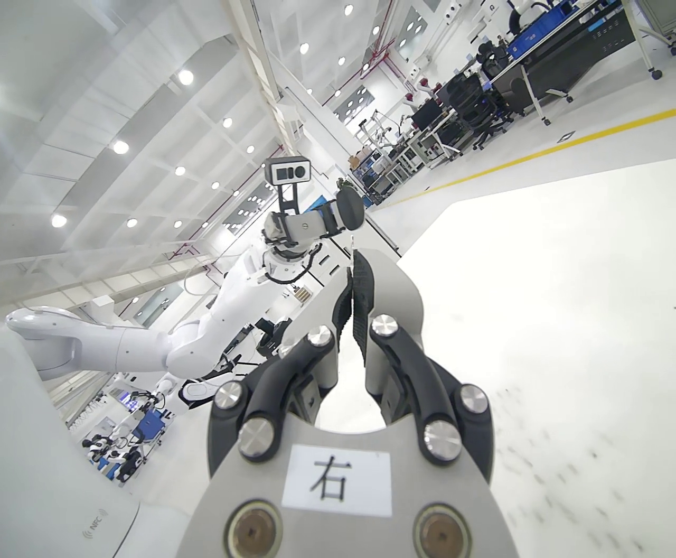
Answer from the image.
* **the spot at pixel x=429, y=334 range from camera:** 38.7 cm
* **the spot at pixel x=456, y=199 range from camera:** 307.8 cm
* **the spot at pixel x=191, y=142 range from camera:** 417.9 cm
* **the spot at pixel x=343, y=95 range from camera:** 595.8 cm
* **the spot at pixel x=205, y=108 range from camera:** 388.9 cm
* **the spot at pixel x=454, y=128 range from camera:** 448.3 cm
